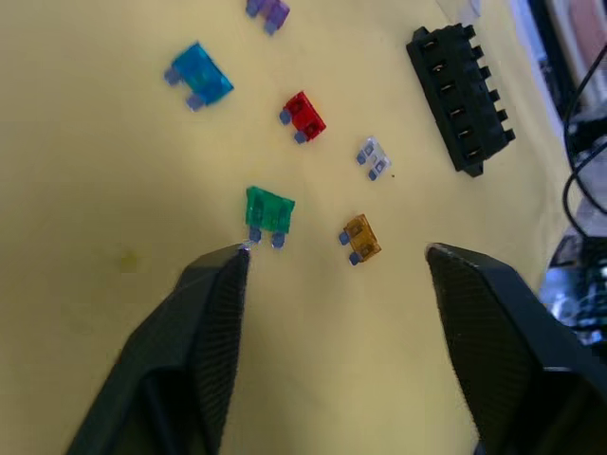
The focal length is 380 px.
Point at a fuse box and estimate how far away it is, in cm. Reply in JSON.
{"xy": [460, 97], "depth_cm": 24.4}
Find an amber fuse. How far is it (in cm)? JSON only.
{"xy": [362, 236], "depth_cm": 16.0}
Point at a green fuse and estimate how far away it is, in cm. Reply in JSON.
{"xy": [268, 209], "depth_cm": 12.8}
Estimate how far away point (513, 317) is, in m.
0.062
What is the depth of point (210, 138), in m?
0.130
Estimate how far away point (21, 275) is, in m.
0.085
